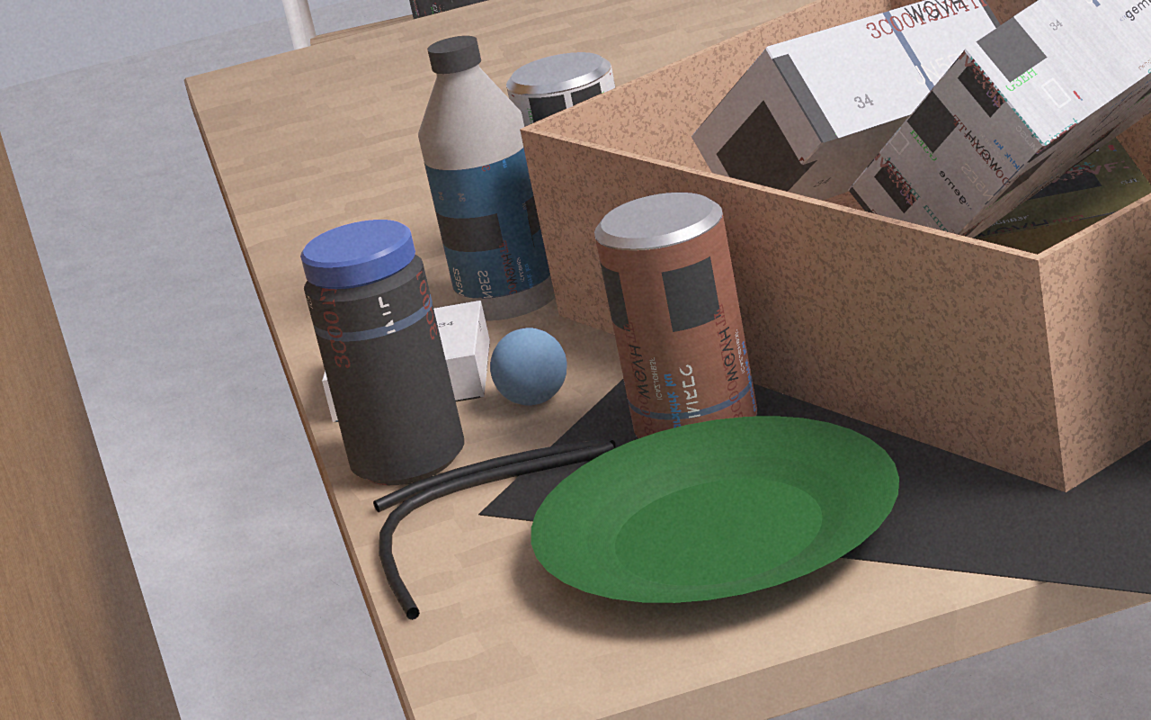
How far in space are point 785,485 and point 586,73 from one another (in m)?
0.376

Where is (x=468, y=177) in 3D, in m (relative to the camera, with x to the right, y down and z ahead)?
(-0.064, -0.108, 1.394)

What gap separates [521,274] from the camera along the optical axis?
1.423 meters

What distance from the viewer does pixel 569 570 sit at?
1.102 metres

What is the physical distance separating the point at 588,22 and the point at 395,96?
0.190m

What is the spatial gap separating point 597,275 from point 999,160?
0.318m

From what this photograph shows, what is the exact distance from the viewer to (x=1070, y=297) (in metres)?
1.083

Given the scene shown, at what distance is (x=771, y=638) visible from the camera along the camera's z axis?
1.047 metres

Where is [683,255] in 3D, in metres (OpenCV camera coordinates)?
(0.054, -0.052, 1.175)

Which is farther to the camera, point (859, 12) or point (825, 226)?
point (859, 12)

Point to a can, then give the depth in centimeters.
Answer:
(674, 311), 118.6 centimeters

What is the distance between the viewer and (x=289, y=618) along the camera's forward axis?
9.865 feet

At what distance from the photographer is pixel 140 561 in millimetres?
3233

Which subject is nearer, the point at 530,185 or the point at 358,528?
the point at 358,528

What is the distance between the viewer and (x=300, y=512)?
327.4cm

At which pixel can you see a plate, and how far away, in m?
[714, 509], 1.154 m

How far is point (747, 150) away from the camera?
53.04 inches

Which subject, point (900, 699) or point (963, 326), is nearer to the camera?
point (963, 326)

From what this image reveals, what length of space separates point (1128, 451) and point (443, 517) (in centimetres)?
34.4
